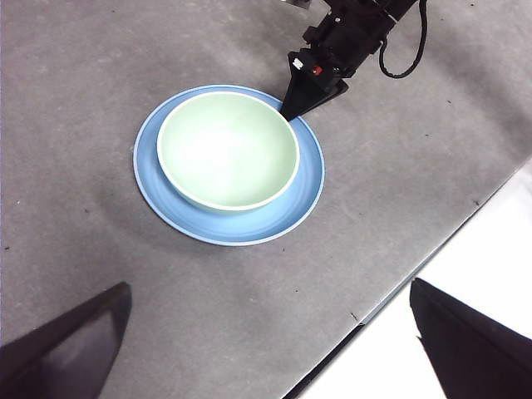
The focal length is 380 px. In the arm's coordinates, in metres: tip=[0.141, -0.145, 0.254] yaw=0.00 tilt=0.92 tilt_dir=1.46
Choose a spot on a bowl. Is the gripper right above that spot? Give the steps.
Bowl: pixel (229, 149)
Where the gripper would land: (236, 380)
Offset right in the image ≈ -0.020 m
Offset up in the image ≈ 0.233 m
Image right, in the arm's axes = (cos(yaw), sin(yaw)) = (cos(0.00), sin(0.00)) = (1.000, 0.000)
Image up, in the arm's axes = (-sin(yaw), cos(yaw)) = (0.000, 1.000)
Move = offset right × image right + offset up × image up = -0.020 × (1.000, 0.000) + 0.233 × (0.000, 1.000) = (-0.020, 0.233) m
Goal = tip + move = (0.141, -0.145) + (-0.020, 0.233) = (0.121, 0.088) m
Distance to move = √((-0.020)² + 0.233²) = 0.234 m
Lined up (within 0.02 m)? 0.234 ≥ 0.02, so no
